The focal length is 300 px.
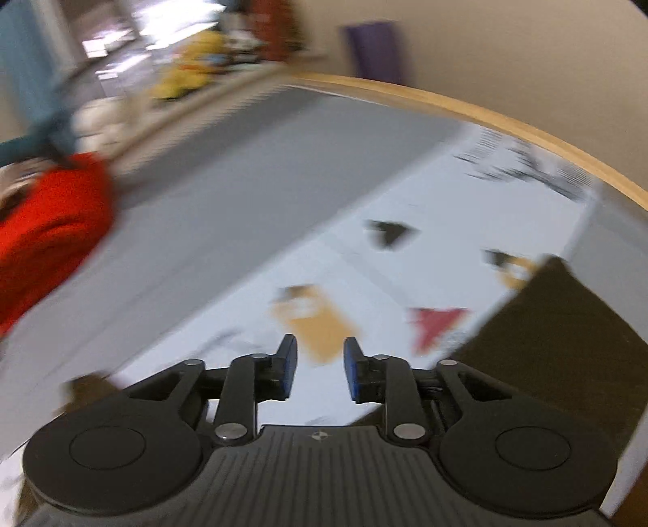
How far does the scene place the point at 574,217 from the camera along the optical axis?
0.350 metres

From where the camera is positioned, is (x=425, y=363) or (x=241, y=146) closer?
(x=425, y=363)

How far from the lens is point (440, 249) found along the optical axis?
1.275 ft

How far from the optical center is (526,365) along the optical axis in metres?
0.256

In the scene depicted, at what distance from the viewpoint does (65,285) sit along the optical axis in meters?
0.608

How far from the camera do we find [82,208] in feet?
2.071

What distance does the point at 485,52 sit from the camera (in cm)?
65.3

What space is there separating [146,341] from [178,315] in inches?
2.84

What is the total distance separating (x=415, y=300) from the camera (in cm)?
35.1

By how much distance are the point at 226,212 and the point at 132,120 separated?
109.5cm

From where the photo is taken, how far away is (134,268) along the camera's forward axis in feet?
1.808

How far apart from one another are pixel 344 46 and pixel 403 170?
819mm

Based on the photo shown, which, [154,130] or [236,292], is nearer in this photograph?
[236,292]

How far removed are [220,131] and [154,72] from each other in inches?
45.73

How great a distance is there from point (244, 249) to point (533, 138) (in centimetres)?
60.2

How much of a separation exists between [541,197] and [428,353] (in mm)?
346

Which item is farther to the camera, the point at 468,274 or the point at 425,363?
the point at 468,274

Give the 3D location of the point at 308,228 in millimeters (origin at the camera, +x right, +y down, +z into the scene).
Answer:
(-19, -72, 482)

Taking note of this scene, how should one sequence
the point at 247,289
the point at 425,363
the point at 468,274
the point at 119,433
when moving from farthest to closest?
the point at 247,289 → the point at 468,274 → the point at 425,363 → the point at 119,433

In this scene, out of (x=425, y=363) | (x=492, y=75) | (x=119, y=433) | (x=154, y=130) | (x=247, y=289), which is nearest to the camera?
(x=119, y=433)

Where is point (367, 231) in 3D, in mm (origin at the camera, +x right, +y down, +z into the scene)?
(70, -63, 444)

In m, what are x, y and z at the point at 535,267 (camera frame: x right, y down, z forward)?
(0.285, -0.008, 0.325)

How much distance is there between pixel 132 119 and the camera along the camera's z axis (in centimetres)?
112.4
